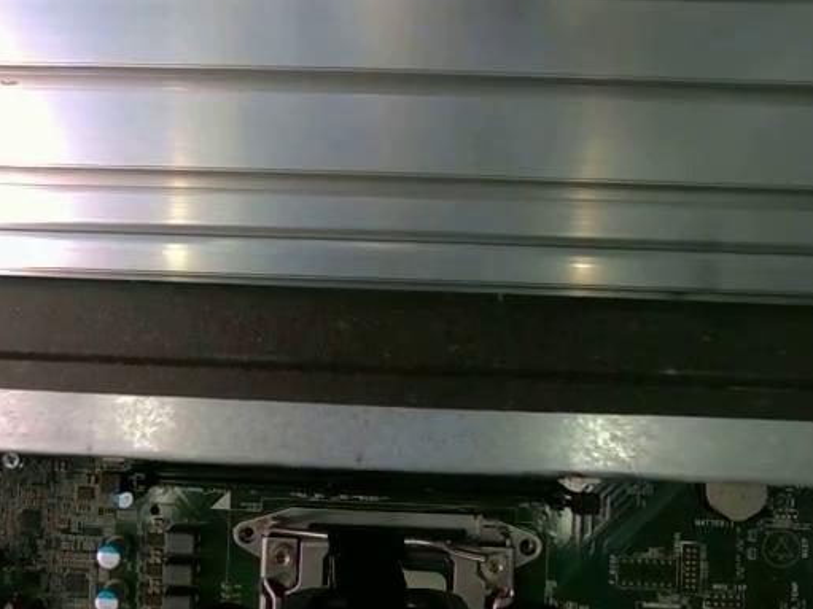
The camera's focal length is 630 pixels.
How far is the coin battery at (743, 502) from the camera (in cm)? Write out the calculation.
Real span: about 1.9 cm
Edges: (708, 502), (766, 502)
Span in pixels = 766 - 708 = 58 px
Depth = focal length * real span / span in pixels = 630 * 1.9 / 58 = 20.6 cm
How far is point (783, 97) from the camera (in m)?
0.23
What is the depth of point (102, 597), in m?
0.20
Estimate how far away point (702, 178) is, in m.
0.23
